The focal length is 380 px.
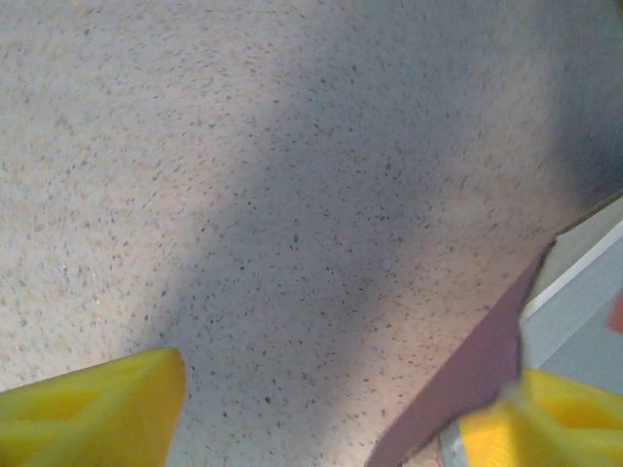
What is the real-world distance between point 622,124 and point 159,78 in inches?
13.98

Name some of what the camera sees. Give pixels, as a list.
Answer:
- broad dark band (321, 233)

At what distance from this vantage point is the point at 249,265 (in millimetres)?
257

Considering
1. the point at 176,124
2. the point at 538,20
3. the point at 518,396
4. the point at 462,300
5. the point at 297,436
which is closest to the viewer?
the point at 518,396

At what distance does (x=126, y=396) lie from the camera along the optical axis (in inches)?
2.69

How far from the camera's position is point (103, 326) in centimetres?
24.6

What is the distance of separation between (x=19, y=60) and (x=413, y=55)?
304 millimetres

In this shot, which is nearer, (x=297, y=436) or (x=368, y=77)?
(x=297, y=436)

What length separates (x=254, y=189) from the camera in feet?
0.882

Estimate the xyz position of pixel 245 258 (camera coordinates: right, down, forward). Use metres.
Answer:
(-0.045, 0.017, 0.258)

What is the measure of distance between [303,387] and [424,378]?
78 mm

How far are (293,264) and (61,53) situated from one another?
24.4 centimetres

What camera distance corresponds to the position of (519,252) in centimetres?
26.3

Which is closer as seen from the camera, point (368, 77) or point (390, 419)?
point (390, 419)

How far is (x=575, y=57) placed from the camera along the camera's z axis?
0.298 metres

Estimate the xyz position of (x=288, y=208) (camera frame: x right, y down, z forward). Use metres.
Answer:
(-0.016, -0.017, 0.266)

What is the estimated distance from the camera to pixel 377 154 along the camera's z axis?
277mm

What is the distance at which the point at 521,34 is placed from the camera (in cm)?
30.2
